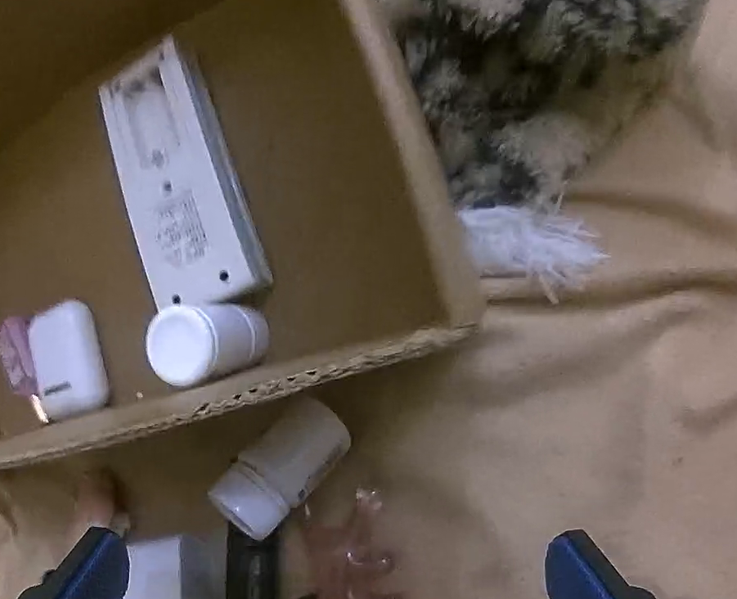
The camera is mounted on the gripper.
Quick one: the remote @ column 179, row 184 or the white bottle @ column 204, row 341, which is farther out from the camera?
Answer:
the remote
Quick one: the cardboard box @ column 392, row 69 or pixel column 155, row 96, which is farther out from the camera?
Answer:
pixel column 155, row 96
Based on this photo, what's the distance between the cardboard box @ column 392, row 69 and the earbud case @ column 66, row 358, in centimeters?
Answer:
around 19.6 centimetres
What distance separates pixel column 190, row 261 from pixel column 155, row 96, in centimeters?
Answer:
around 7.8 centimetres
What's the distance to pixel column 712, row 294 from the camera position, in centimeters?
Answer:
around 14.7 centimetres
